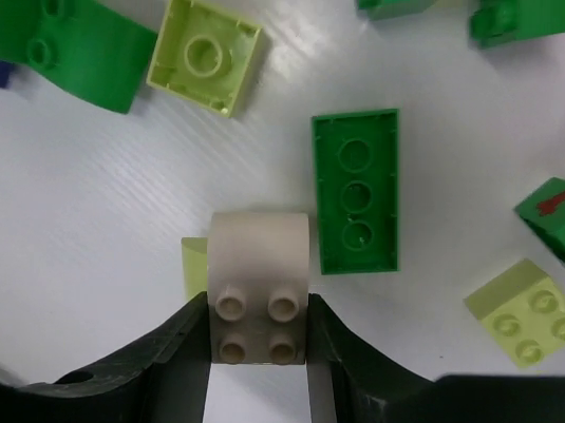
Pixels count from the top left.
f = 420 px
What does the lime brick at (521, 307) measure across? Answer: About 3.1 centimeters across.
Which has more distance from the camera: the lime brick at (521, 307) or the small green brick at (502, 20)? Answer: The lime brick is further away.
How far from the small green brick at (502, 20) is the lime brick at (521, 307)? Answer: 10.5 centimeters or so.
